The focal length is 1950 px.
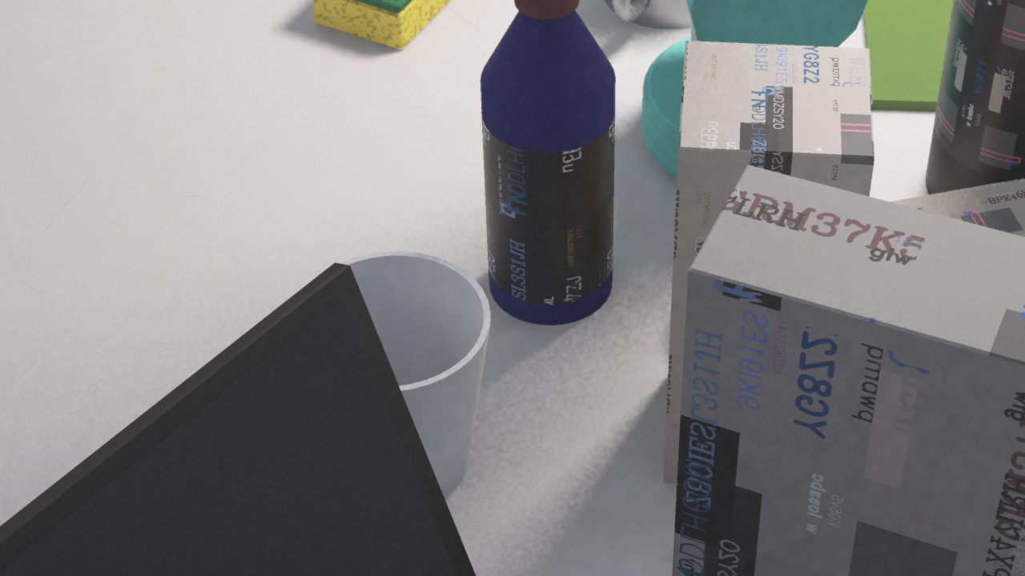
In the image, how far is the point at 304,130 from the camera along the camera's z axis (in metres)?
1.112

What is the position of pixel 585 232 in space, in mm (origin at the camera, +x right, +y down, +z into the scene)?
(36, -27, 955)

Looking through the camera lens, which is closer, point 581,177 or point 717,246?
point 717,246

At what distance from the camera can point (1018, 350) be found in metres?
0.565

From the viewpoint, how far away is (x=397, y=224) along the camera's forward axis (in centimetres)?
105.1

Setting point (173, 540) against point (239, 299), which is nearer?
point (173, 540)

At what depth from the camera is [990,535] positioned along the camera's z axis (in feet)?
2.013

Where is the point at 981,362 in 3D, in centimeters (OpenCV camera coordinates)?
(13.7, 2.2, 56.8)

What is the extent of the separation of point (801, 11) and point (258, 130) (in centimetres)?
32.2

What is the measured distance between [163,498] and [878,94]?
582mm

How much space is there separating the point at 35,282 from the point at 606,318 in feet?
0.986

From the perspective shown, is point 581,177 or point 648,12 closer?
point 581,177

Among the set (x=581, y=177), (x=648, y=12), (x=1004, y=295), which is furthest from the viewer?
(x=648, y=12)

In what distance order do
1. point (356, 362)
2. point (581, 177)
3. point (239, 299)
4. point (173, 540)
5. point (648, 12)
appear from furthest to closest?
point (648, 12), point (239, 299), point (581, 177), point (356, 362), point (173, 540)

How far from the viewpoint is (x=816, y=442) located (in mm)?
620

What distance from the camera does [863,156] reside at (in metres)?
0.768

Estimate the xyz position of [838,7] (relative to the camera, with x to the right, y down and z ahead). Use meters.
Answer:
(0.164, -0.142, 0.985)

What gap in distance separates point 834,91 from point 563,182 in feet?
0.562

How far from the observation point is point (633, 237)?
103.9 cm

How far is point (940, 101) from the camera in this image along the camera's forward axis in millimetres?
1021

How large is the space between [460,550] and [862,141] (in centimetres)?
22.8

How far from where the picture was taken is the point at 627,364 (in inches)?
38.22

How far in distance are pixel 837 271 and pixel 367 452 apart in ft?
0.716
